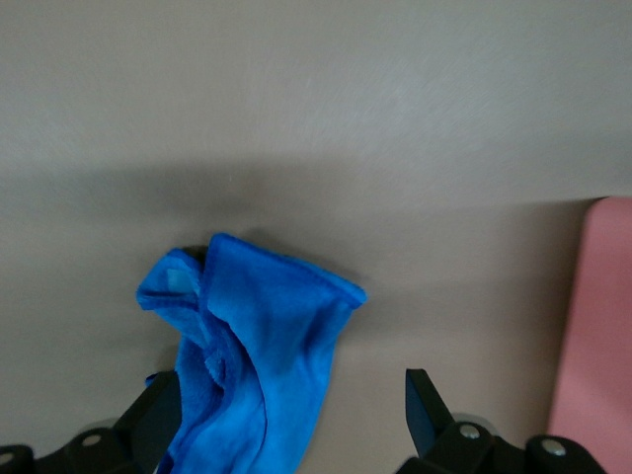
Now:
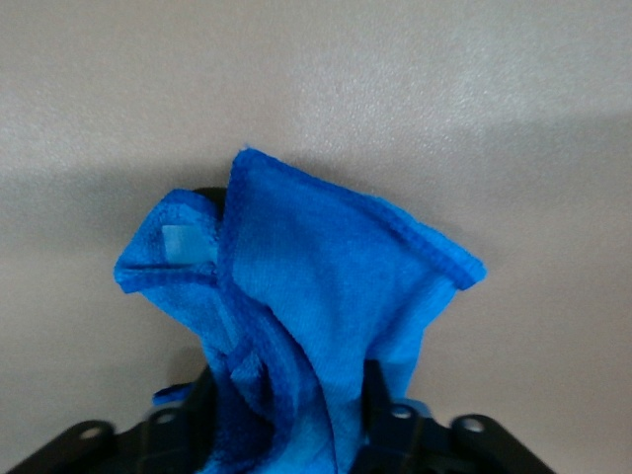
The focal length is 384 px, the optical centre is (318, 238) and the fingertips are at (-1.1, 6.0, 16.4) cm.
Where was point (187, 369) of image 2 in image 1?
[169, 361]
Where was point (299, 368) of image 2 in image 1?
[242, 360]
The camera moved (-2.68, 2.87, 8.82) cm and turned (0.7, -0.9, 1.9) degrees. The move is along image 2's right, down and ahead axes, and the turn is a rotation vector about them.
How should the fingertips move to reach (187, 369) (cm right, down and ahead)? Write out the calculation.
In image 1: (169, 361)
Lens distortion: small
Corrected for the turn = (169, 361) rotated by (-0.7, 0.9, -1.9) degrees = (180, 370)
Disparity in x = 180 - 187 = -7 px, too small to triangulate
Estimated depth ≈ 14.9 cm
Right of the camera = (x - centre x) · depth / focal length = (187 - 318) · 14.9 / 384 = -5.1 cm
Down from the camera = (y - centre y) · depth / focal length = (369 - 238) · 14.9 / 384 = 5.1 cm
Offset = (right, down, depth) - fingertips = (-5.1, 5.1, 14.9) - (-1.1, 6.0, 16.4) = (-4.0, -0.9, -1.5) cm
Between the fingers? maybe
